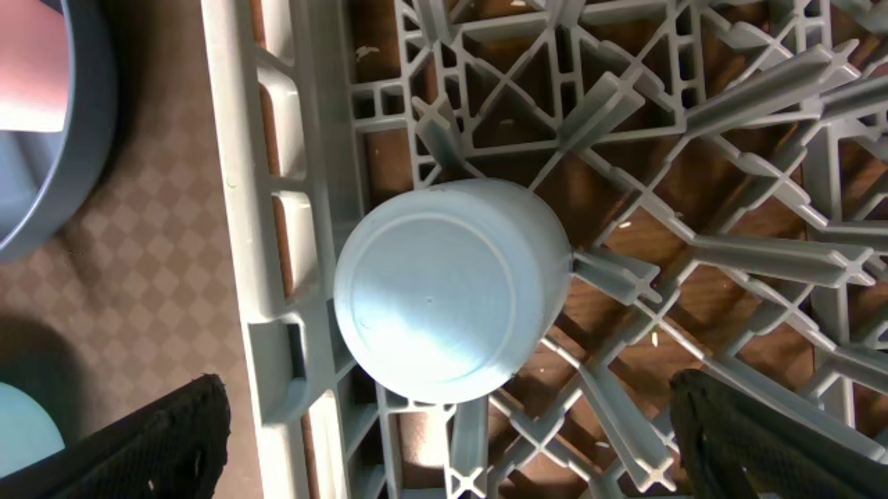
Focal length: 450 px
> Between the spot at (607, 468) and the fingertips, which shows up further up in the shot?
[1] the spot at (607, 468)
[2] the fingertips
[2]
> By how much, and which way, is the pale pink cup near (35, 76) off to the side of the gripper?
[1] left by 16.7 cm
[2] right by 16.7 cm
[1]
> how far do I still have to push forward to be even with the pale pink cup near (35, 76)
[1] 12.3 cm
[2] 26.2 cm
[1]
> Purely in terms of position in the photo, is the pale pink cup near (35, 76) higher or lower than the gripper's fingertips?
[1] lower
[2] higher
[2]
